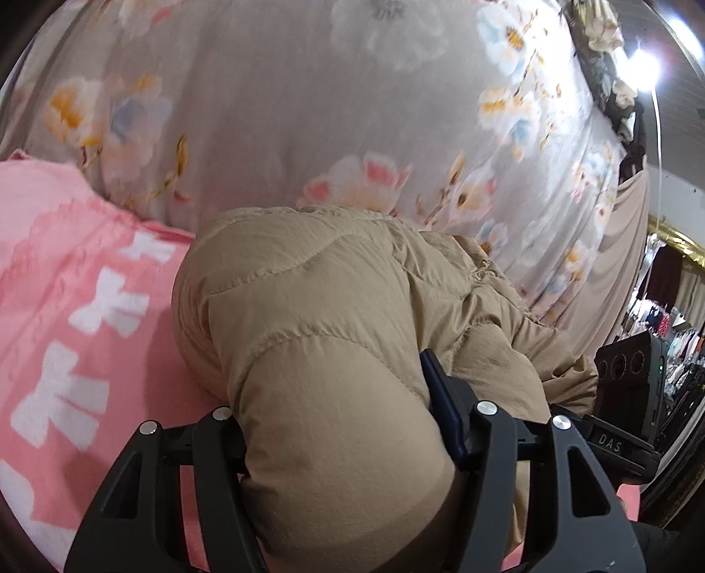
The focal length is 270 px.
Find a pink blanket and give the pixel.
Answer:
[66, 273]

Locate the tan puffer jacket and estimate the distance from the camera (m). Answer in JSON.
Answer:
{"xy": [317, 318], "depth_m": 0.089}

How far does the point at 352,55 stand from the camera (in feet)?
1.003

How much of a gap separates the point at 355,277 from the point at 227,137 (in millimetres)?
375

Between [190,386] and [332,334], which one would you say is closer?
[332,334]

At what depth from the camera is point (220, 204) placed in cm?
41.2

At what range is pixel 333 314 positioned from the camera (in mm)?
92

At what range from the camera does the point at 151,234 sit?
1.222 ft

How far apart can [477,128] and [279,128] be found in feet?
1.337

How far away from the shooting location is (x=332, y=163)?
1.347ft

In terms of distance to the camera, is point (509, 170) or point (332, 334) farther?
point (509, 170)

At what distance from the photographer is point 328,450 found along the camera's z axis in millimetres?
61

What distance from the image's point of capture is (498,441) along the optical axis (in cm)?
6.0

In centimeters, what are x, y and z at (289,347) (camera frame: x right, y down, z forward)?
(-2.0, 1.9, 8.1)

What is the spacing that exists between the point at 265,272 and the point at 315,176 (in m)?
0.364

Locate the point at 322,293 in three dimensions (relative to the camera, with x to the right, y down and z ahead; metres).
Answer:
(-0.011, 0.002, 0.097)

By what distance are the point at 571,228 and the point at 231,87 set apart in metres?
1.124

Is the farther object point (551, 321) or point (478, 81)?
point (551, 321)

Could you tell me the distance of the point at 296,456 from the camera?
60mm
